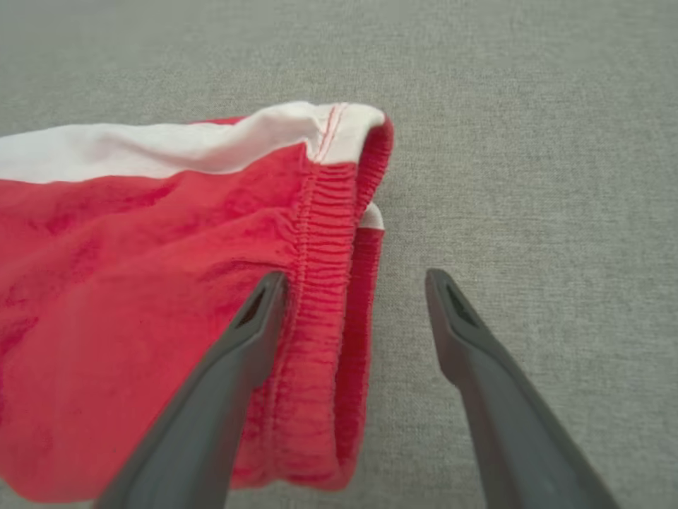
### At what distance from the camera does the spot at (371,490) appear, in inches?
The z-distance from the camera to the spot at (371,490) is 4.6 in.

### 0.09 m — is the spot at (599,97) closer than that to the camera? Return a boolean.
false

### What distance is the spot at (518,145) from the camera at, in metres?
The range from the camera to the spot at (518,145) is 0.161 m.

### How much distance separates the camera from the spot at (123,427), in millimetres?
In this image, the depth of the spot at (123,427) is roughly 114 mm.

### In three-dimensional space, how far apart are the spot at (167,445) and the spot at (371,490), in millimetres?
The distance separating the spot at (167,445) and the spot at (371,490) is roughly 85 mm.

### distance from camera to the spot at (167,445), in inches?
The spot at (167,445) appears at a camera distance of 2.3 in.

